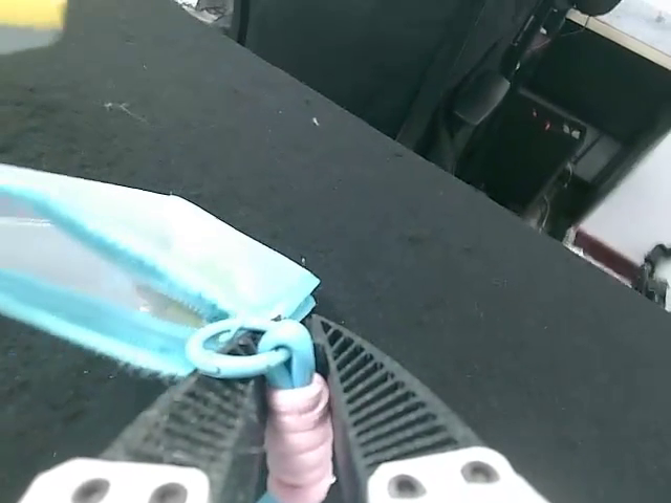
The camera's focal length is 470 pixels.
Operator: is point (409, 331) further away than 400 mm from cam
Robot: No
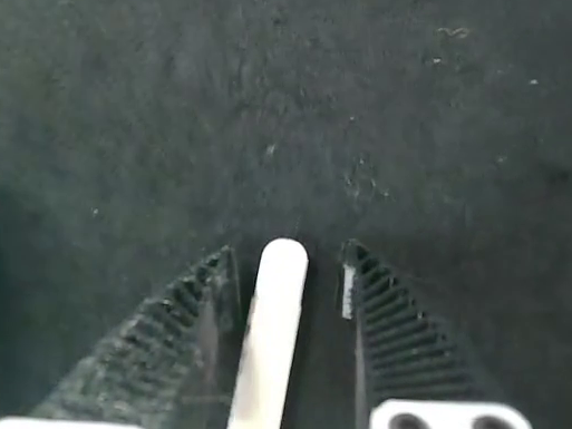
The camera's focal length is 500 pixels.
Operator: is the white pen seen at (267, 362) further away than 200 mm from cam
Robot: No
